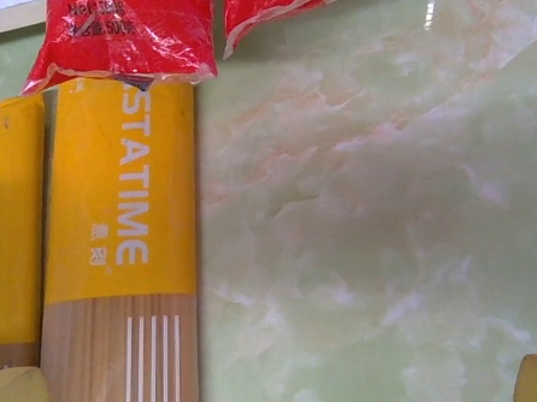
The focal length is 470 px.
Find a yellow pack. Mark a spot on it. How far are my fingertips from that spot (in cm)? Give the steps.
Where the fingertips would meet: at (280, 384), depth ~ 9.3 cm
Yellow pack: at (122, 214), depth ~ 24.0 cm
Ahead = object depth - fingertip depth = 24.0 - 9.3 = 14.7 cm
Right of the fingertips ~ -7.8 cm
Down from the fingertips ~ -2.9 cm
Straight-line distance = sqrt(ahead**2 + right**2 + down**2) = sqrt(14.7**2 + (-7.8)**2 + (-2.9)**2) = 16.9 cm
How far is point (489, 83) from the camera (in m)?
0.245
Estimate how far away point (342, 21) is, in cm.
27.5
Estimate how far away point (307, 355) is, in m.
0.228
